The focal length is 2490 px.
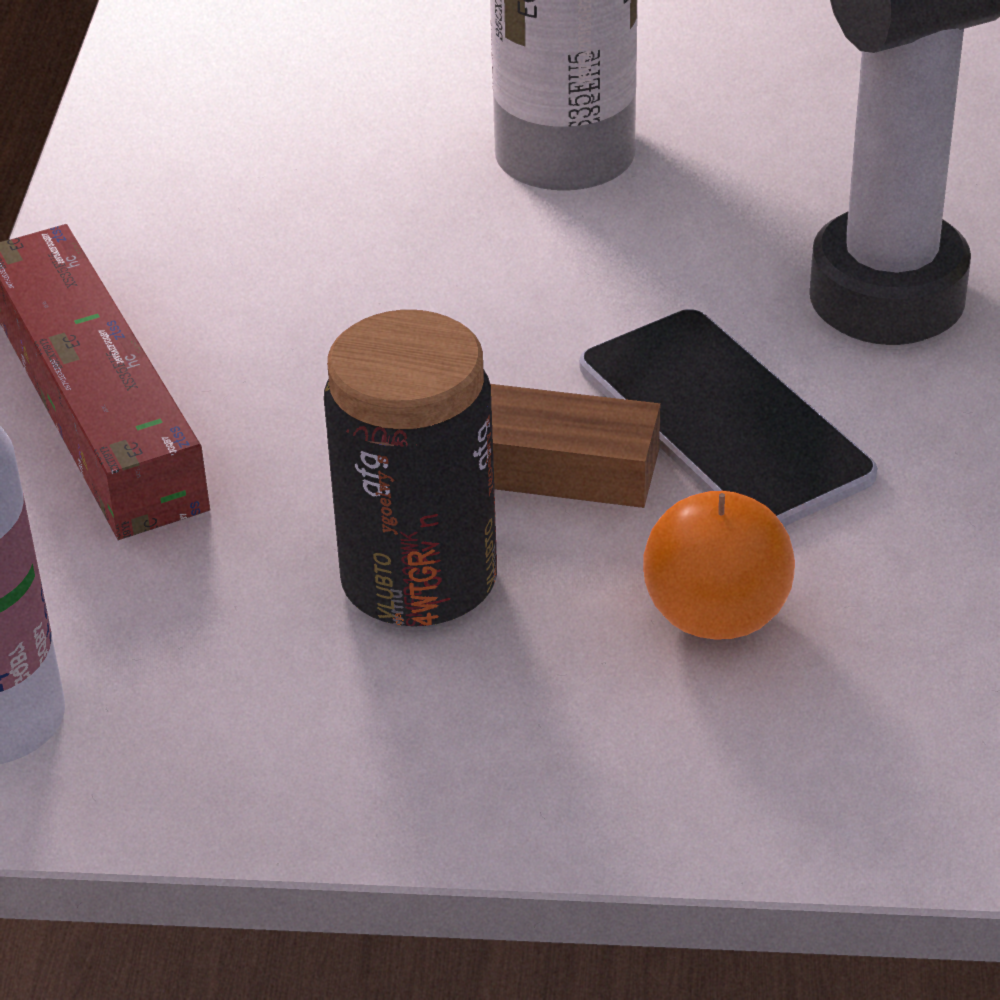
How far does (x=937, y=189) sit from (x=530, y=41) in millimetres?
227

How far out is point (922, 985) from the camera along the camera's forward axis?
1845 mm

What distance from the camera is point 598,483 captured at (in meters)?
1.122

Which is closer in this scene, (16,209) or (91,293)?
(91,293)

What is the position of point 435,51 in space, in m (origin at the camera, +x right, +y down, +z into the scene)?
(-0.037, -0.257, 1.423)

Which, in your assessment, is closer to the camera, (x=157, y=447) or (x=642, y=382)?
(x=157, y=447)

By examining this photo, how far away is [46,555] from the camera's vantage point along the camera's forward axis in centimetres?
111.2

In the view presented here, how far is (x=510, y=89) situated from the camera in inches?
50.74

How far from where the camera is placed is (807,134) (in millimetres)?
1350

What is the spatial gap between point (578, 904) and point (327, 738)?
0.133m

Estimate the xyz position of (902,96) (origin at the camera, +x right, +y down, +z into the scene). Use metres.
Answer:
(0.183, -0.184, 1.132)

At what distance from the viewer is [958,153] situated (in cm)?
133.2

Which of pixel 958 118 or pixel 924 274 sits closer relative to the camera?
pixel 924 274

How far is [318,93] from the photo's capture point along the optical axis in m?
1.392

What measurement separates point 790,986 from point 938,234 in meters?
0.813

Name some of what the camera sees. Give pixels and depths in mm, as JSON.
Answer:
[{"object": "block", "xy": [574, 445], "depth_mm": 1117}, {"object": "box", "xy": [99, 385], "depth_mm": 1138}]

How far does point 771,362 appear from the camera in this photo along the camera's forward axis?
3.946ft

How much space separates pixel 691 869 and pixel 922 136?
0.378 metres
